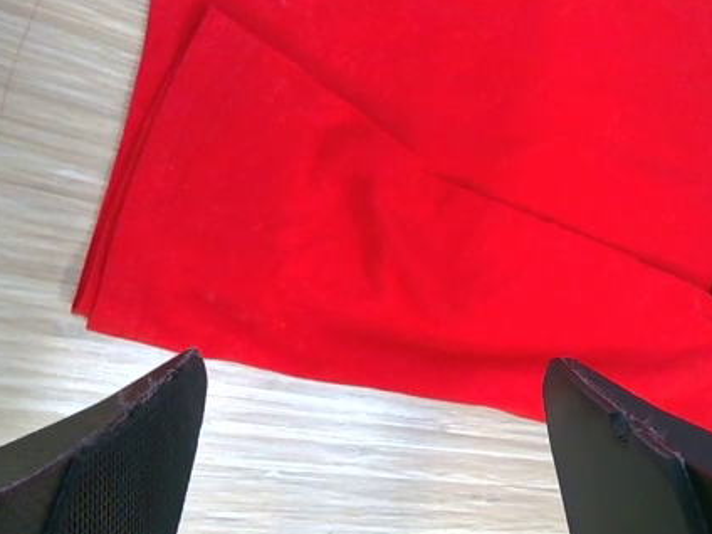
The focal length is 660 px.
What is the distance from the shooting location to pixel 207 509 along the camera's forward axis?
31.5cm

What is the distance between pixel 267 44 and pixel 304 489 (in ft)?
0.699

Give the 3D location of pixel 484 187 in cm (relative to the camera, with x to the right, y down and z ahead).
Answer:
(6.7, -4.2, 34.2)

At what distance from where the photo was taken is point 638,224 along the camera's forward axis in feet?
1.257

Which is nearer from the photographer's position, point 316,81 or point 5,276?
point 5,276

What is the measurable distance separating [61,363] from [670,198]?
343 mm

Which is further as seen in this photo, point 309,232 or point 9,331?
point 309,232

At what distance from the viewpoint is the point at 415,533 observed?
36.0 cm

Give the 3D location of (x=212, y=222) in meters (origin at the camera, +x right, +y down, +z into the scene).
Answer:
(-0.063, -0.019, 0.294)

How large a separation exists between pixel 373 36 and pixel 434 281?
12.3 centimetres

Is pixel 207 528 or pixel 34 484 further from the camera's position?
pixel 207 528

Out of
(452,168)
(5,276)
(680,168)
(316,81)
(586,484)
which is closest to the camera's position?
(586,484)

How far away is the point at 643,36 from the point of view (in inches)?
14.40

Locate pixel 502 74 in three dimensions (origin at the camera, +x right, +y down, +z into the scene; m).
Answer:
(0.076, -0.099, 0.337)

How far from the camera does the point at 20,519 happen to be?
72mm

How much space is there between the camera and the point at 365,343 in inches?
12.98

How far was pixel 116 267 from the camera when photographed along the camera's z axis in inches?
11.03

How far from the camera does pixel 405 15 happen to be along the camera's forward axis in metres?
0.313

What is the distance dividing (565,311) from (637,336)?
0.059 meters

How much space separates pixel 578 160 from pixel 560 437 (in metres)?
0.262

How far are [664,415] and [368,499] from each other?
268mm

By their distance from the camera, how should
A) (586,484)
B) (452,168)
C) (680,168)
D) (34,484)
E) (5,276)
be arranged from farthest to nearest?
(680,168) > (452,168) > (5,276) > (586,484) > (34,484)

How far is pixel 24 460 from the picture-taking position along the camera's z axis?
8.6 cm
